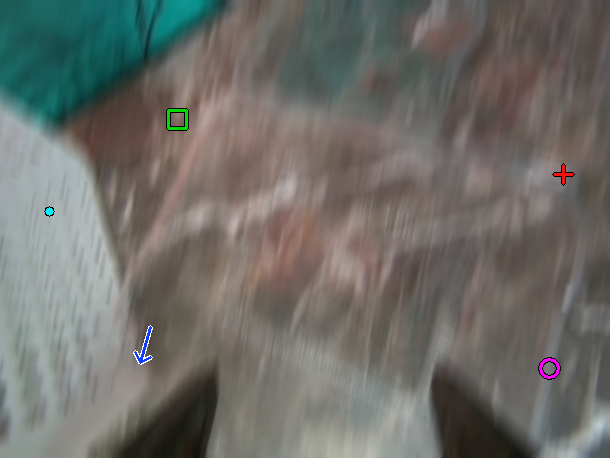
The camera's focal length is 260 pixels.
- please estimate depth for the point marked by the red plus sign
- Seen from the camera, the point marked by the red plus sign lies at a depth of 13 centimeters.
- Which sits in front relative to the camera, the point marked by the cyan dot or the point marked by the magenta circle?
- Of the two, the point marked by the cyan dot and the point marked by the magenta circle, the one nearest the camera is the point marked by the magenta circle.
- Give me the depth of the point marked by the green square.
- Seen from the camera, the point marked by the green square lies at a depth of 21 centimeters.
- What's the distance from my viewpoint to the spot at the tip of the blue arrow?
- From where the picture was taken, the spot at the tip of the blue arrow is about 19 centimeters away.
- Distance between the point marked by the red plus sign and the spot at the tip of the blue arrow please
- The estimated distance from the spot at the tip of the blue arrow to the point marked by the red plus sign is 29 centimeters.
